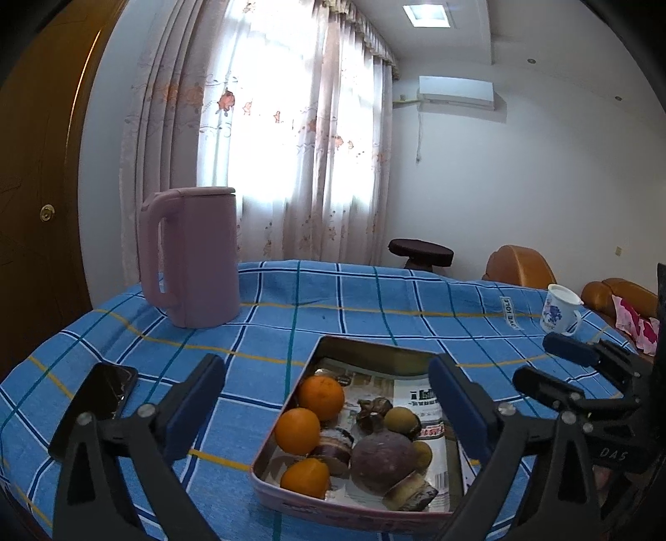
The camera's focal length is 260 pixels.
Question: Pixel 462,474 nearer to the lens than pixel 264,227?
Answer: Yes.

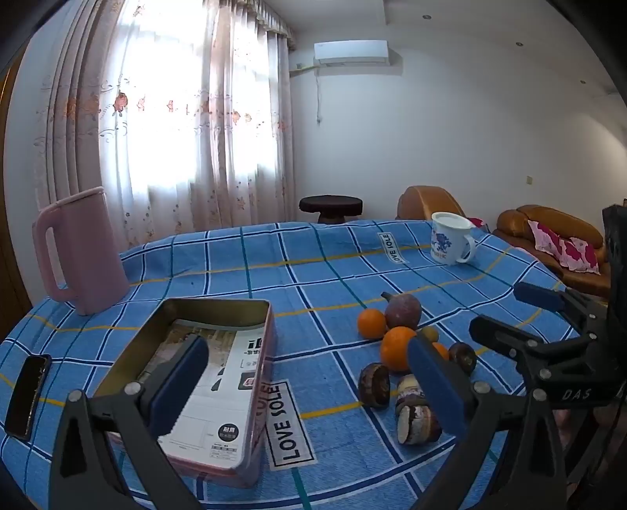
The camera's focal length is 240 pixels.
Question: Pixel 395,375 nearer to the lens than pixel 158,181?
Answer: Yes.

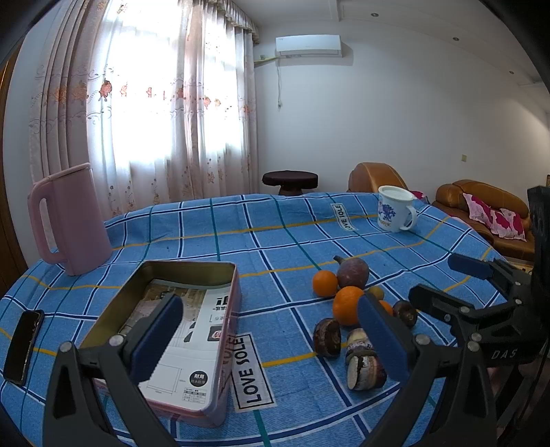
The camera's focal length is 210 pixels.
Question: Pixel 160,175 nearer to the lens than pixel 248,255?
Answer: No.

